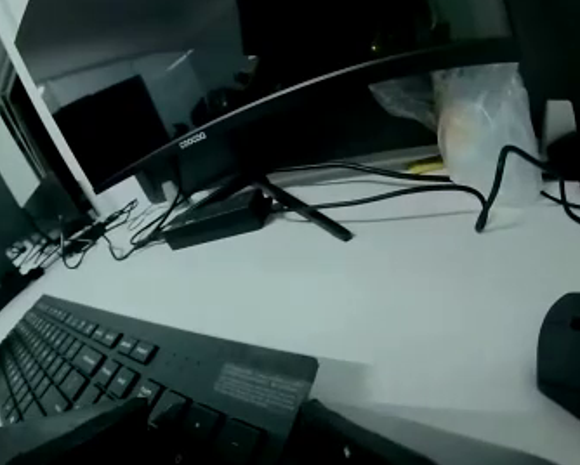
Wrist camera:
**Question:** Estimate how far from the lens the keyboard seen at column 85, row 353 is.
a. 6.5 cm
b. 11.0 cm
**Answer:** b. 11.0 cm

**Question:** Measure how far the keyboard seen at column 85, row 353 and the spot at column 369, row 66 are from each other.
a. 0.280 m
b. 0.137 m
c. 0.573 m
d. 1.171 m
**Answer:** a. 0.280 m

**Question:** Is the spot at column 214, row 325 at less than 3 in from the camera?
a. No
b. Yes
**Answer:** a. No

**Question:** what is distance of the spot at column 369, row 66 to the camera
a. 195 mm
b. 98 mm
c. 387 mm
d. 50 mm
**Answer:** a. 195 mm

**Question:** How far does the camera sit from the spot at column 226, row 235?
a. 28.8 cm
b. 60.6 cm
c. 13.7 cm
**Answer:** a. 28.8 cm

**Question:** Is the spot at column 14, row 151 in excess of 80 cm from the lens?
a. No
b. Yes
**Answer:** b. Yes

